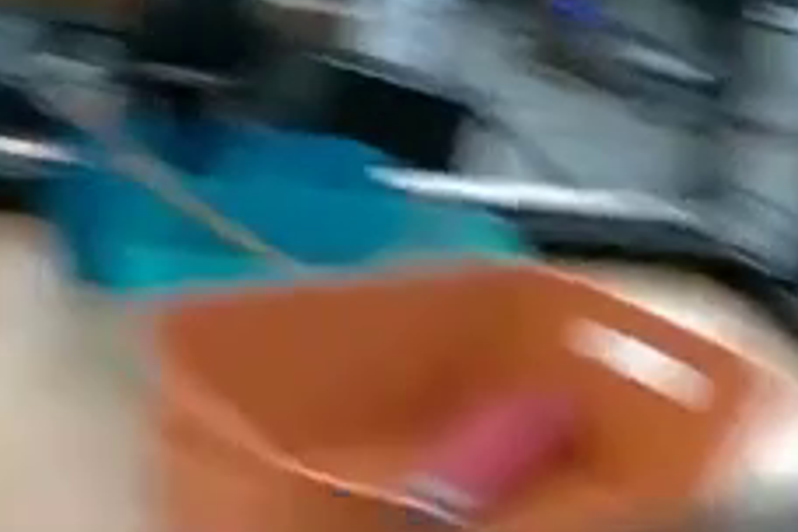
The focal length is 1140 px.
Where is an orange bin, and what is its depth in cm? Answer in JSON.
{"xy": [327, 372], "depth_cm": 47.5}
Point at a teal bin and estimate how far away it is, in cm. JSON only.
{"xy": [155, 239], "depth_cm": 60.9}
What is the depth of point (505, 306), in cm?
50.1
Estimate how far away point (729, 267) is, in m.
0.786
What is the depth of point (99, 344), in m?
0.568
